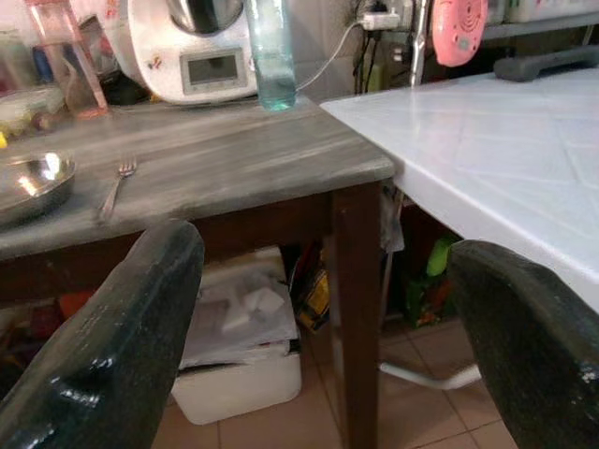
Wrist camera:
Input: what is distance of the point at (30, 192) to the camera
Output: approx. 439mm
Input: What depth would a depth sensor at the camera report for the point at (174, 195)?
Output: approx. 406mm
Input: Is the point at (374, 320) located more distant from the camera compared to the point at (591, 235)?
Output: yes
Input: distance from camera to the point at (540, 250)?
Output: approx. 273mm
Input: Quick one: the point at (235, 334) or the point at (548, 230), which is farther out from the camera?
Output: the point at (235, 334)
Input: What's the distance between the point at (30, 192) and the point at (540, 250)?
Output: approx. 518mm
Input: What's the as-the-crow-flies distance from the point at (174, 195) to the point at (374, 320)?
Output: approx. 354mm
